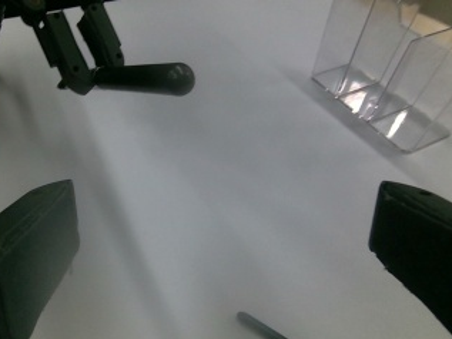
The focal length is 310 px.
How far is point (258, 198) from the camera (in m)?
0.23
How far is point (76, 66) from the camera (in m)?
0.16
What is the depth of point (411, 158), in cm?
25.2
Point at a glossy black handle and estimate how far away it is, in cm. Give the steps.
Position in the image: (160, 79)
Endpoints: (144, 66), (144, 91)
Apparent span = 91 − 66 = 25 px
Actual span ≈ 1.0 cm
Distance = focal length × actual span ÷ apparent span = 310 × 1.0 ÷ 25 = 12.4 cm
